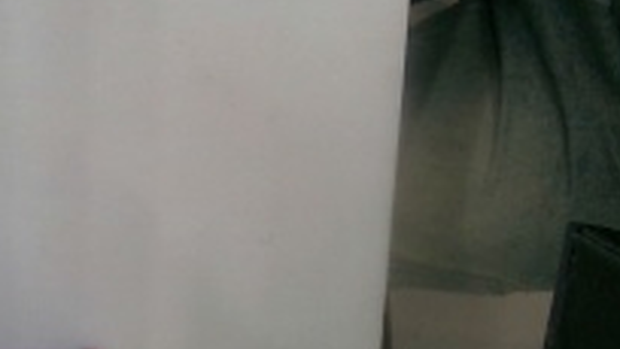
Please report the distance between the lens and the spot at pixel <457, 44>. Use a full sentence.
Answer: The spot at pixel <457, 44> has a depth from the camera of 0.479 m.
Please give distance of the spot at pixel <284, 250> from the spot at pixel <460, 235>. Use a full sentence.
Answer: The real-world distance between the spot at pixel <284, 250> and the spot at pixel <460, 235> is approximately 0.176 m.
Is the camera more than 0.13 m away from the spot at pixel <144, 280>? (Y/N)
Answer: Y
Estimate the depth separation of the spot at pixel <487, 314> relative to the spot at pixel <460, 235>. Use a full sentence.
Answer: Behind the spot at pixel <460, 235>, at a greater camera distance, sits the spot at pixel <487, 314>, by 0.710 m.
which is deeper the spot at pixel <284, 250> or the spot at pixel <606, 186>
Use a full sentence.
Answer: Of the two, the spot at pixel <284, 250> and the spot at pixel <606, 186>, the farther is the spot at pixel <606, 186>.
